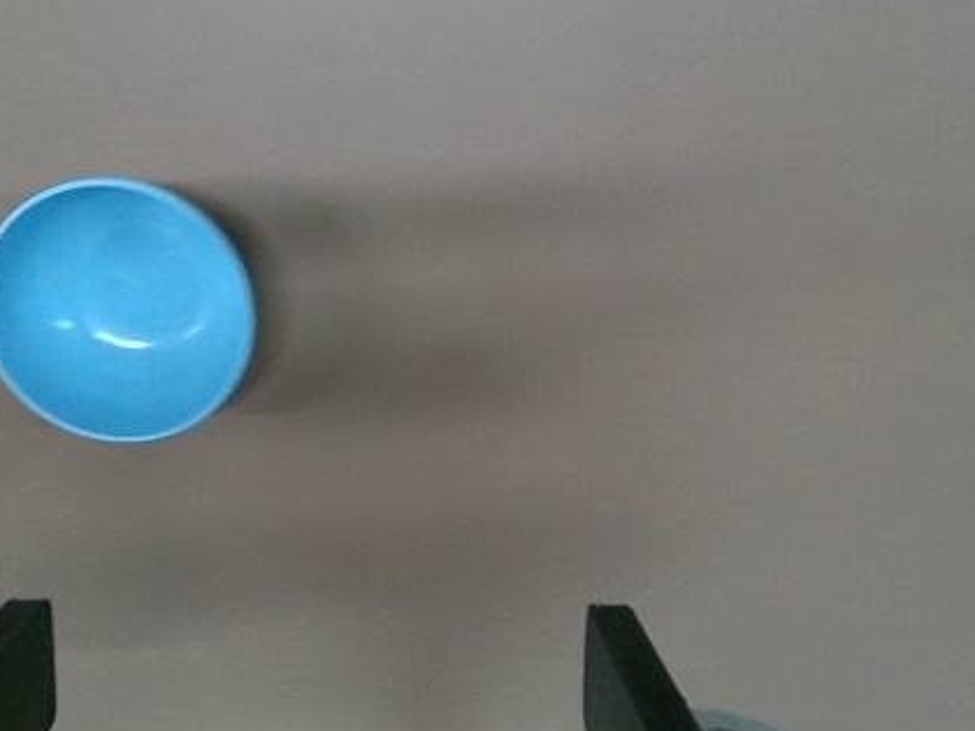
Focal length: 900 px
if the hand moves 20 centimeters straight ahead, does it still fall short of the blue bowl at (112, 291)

yep

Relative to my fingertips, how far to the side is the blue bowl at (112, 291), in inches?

left: 5 inches

